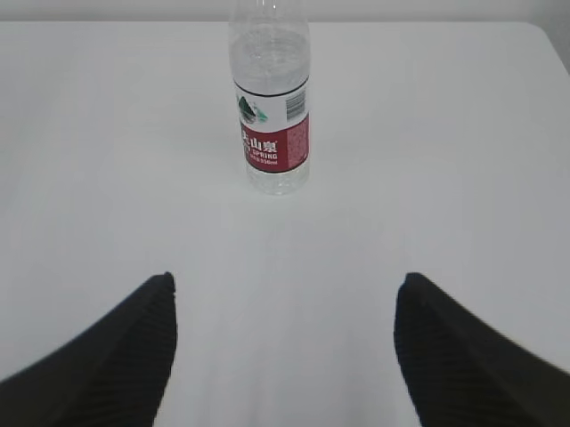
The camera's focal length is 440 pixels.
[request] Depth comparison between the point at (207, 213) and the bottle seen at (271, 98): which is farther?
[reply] The point at (207, 213).
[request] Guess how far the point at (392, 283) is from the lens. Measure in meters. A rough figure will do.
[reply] 0.36 m.
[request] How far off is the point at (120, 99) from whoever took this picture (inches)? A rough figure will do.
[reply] 21 in.
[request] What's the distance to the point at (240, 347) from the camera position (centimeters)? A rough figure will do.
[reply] 33 cm.
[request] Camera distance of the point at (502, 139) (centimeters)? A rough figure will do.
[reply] 47 cm.
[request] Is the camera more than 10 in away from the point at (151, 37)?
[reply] Yep.
